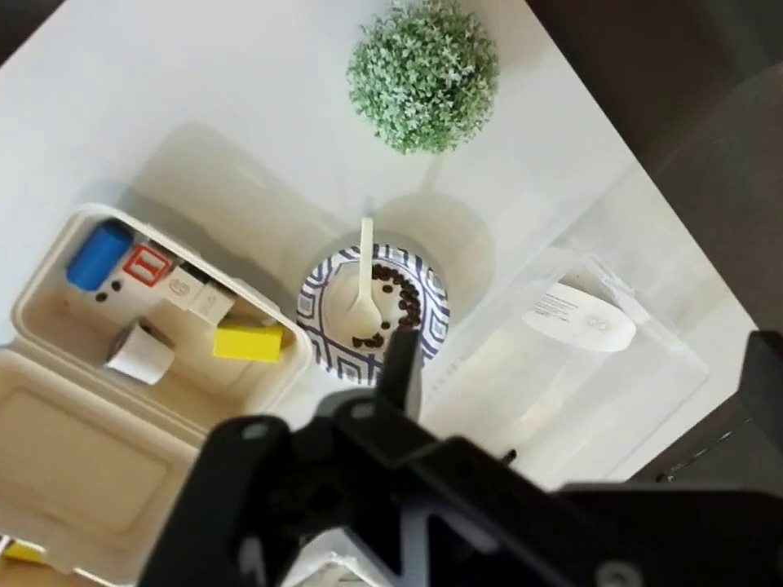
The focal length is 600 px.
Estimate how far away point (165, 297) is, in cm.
55.8
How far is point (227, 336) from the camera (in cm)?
57.9
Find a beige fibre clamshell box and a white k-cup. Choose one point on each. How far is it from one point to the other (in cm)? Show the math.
Beige fibre clamshell box: at (209, 370), depth ~ 62.0 cm
White k-cup: at (141, 355), depth ~ 55.9 cm
Difference across the image ~ 4.3 cm
Depth difference = 62.0 - 55.9 = 6.1 cm
Total distance = sqrt(difference across the image**2 + depth difference**2) = sqrt(4.3**2 + 6.1**2) = 7.5 cm
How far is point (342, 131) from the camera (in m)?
0.569
